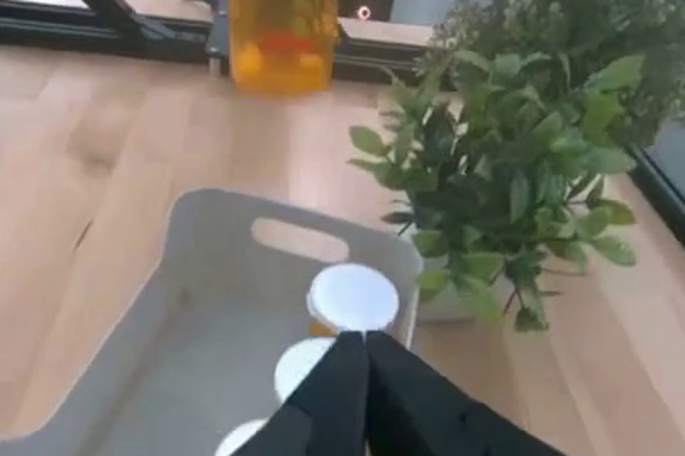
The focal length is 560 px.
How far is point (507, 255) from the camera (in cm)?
29.8
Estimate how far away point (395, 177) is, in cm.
33.0
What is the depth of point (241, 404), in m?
0.315
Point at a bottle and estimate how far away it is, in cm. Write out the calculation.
Pixel: (282, 0)
Edge pixels: (229, 33), (336, 33)
Apparent size = 336 - 229 = 107 px
True size ~ 3.5 cm
Distance from the camera = focal length * true size / apparent size = 560 * 3.5 / 107 = 18.3 cm
